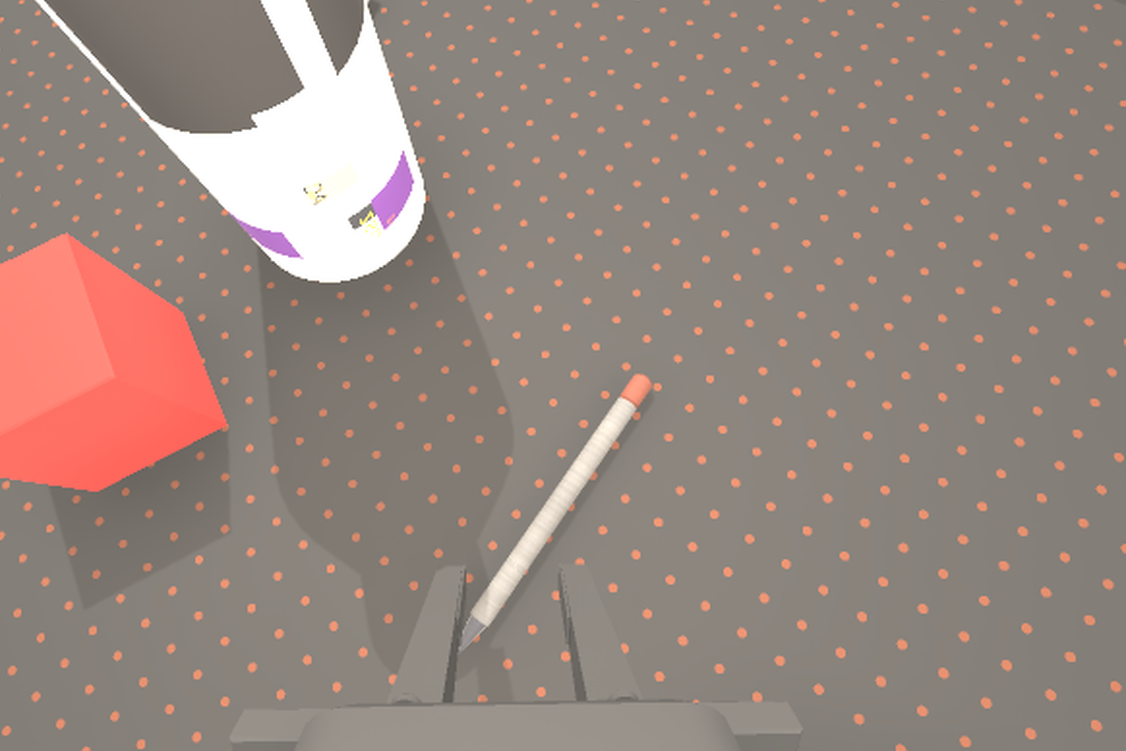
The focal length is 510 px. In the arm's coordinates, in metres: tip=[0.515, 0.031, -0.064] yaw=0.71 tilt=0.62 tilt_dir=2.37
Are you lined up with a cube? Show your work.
Cube: pixel (57, 372)
Going straight down, the gripper lands at: (516, 574)
Gap right in the image ≈ -0.118 m
Gap up in the image ≈ 0.054 m
Image right, in the arm's axes = (cos(yaw), sin(yaw)) = (cos(0.71), sin(0.71)) = (0.758, 0.652)
Image up, in the arm's axes = (-sin(yaw), cos(yaw)) = (-0.652, 0.758)
Move = gap right × image right + gap up × image up = -0.118 × (0.758, 0.652) + 0.054 × (-0.652, 0.758) = (-0.125, -0.036) m
New position = tip + move = (0.515, 0.031) + (-0.125, -0.036) = (0.390, -0.005) m
Length of the move = √((-0.125)² + (-0.036)²) = 0.130 m
Lined up (within 0.02 m)? 0.130 ≥ 0.02, so no
